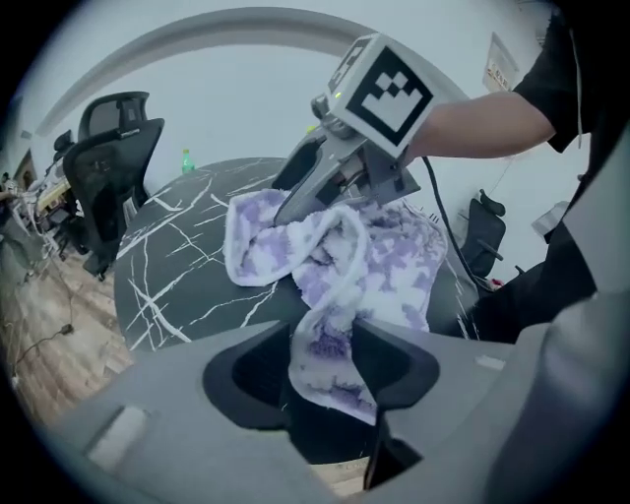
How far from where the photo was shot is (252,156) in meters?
0.79

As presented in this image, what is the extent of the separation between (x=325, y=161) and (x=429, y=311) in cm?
22.7

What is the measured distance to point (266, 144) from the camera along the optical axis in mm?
751

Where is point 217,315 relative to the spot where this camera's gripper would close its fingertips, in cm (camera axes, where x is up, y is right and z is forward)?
(-0.8, -9.9, 0.2)

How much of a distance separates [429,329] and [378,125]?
0.22 metres

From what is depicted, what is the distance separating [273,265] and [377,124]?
0.15 m

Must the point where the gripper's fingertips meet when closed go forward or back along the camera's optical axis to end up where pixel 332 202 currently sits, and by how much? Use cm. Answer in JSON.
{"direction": "forward", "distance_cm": 3.9}

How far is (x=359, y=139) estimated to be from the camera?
0.10 meters

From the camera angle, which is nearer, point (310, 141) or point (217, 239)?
point (310, 141)

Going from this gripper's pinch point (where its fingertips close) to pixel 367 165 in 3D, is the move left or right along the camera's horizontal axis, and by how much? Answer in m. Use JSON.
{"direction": "right", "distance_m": 0.033}

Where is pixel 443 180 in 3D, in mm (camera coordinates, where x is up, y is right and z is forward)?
(551, 1035, 951)

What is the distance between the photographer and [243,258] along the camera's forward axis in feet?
0.50

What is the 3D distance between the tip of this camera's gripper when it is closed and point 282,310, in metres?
0.05

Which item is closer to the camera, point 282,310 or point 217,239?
point 282,310

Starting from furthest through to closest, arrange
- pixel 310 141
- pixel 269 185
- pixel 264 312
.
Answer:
pixel 269 185, pixel 310 141, pixel 264 312

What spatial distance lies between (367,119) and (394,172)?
0.180 feet

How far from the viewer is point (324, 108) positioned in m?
0.11

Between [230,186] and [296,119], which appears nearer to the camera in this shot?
[230,186]

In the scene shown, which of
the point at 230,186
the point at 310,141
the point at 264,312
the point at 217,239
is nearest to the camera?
the point at 264,312

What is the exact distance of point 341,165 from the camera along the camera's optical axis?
0.12 metres

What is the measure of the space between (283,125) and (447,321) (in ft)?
3.37

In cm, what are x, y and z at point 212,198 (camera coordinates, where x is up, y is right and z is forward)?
(9.2, -19.9, 23.8)

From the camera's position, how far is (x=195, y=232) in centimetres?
17.2

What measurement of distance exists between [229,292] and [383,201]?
0.664ft

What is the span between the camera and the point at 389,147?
0.301 feet

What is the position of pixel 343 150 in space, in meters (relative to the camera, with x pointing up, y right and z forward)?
(0.080, 0.020, 0.108)

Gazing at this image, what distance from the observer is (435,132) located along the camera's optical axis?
0.11 meters
